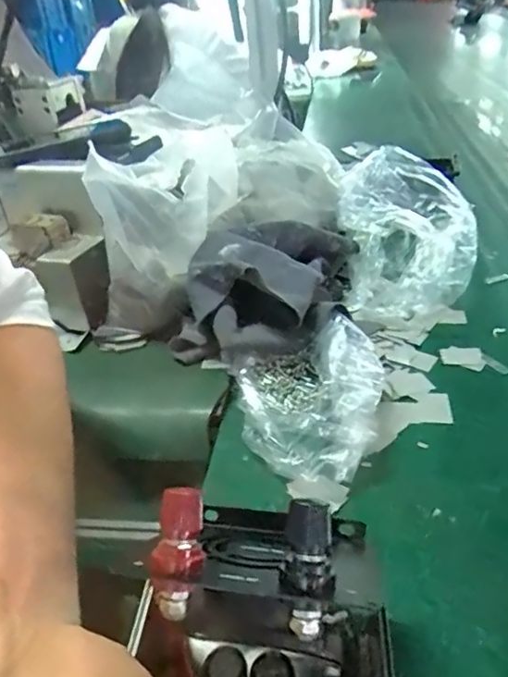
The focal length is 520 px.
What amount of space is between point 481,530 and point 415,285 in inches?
9.95

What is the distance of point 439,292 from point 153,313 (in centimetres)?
27.6

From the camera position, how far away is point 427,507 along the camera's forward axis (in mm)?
321

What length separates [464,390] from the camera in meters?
0.404

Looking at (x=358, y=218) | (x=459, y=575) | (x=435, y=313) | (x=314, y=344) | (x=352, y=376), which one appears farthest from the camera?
(x=358, y=218)

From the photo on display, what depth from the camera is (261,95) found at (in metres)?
0.748

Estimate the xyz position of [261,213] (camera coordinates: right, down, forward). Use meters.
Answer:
(0.008, -0.138, 0.569)

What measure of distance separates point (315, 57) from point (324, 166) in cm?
198.2

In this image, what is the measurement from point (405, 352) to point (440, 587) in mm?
206

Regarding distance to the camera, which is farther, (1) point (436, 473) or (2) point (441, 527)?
(1) point (436, 473)

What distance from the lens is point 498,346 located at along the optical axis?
449 millimetres

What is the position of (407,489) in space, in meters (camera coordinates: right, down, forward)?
(0.098, 0.097, 0.334)

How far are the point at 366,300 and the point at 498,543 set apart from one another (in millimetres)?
266

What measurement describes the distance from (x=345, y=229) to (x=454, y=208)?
4.68 inches

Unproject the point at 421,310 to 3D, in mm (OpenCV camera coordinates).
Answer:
(156, -26, 483)

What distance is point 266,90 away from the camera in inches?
29.39

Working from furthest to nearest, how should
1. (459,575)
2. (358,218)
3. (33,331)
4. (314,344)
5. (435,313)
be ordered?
(358,218) > (435,313) > (314,344) > (33,331) > (459,575)

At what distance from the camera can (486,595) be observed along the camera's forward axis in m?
0.272

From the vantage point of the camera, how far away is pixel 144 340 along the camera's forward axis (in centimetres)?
48.4

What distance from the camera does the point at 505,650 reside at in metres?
0.250

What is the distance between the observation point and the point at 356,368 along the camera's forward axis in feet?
1.204

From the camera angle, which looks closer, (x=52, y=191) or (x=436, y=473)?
(x=436, y=473)

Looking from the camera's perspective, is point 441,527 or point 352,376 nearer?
point 441,527
